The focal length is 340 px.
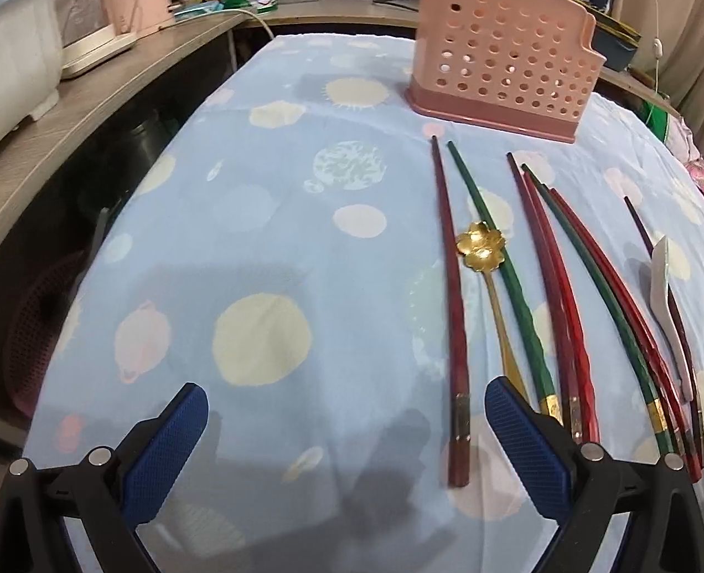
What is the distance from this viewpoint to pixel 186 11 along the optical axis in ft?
1.643

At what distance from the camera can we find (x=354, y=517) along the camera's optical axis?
109mm

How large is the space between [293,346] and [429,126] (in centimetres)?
21.7

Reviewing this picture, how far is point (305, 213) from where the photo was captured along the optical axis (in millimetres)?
195

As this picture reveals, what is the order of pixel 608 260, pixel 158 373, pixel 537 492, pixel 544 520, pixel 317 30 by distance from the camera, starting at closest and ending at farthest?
pixel 537 492
pixel 544 520
pixel 158 373
pixel 608 260
pixel 317 30

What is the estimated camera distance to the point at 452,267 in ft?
0.579

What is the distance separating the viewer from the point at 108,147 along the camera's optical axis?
42.3 centimetres

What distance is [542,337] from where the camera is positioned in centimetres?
15.6

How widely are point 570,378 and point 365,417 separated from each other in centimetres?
10.3

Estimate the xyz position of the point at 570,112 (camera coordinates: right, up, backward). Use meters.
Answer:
(0.220, 0.172, -0.256)

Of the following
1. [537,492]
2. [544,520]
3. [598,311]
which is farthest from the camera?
[598,311]

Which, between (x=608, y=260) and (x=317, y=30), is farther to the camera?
(x=317, y=30)

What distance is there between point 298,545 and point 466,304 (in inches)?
5.31

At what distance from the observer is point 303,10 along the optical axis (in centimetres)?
54.7

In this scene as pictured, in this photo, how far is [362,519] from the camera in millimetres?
109

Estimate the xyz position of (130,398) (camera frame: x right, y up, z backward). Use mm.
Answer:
(-103, -53, -129)

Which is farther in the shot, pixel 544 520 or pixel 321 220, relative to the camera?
pixel 321 220

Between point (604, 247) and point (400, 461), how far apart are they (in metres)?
0.200

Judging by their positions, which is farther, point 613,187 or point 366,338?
point 613,187

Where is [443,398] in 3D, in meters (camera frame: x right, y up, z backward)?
(0.040, -0.048, -0.139)

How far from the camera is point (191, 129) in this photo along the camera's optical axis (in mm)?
253

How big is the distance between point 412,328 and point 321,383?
4.9cm

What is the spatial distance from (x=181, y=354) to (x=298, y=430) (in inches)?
2.59
